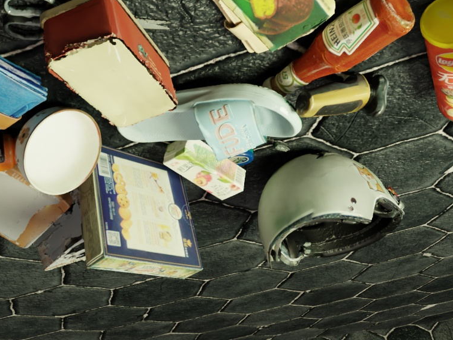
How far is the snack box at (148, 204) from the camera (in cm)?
81.0
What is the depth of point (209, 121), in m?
0.677
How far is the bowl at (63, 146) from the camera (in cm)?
71.1
